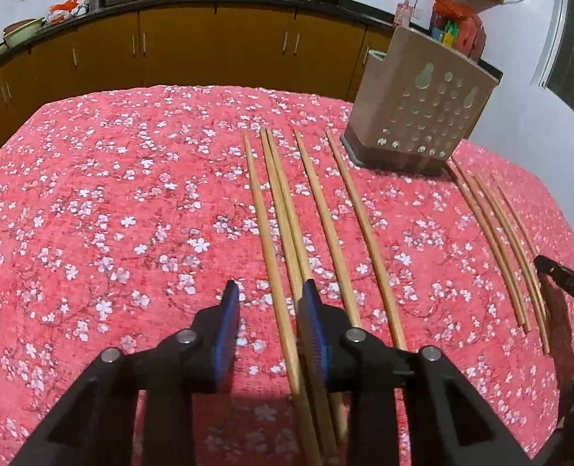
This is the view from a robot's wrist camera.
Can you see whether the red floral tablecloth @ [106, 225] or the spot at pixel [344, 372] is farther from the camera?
the red floral tablecloth @ [106, 225]

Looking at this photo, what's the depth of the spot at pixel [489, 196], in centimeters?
about 27.2 centimeters

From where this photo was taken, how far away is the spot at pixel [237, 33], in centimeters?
about 92.2 centimeters

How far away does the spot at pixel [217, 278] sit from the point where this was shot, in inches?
about 5.6 inches

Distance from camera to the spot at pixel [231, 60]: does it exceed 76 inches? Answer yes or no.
no

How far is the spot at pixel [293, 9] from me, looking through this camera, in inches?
about 33.6 inches

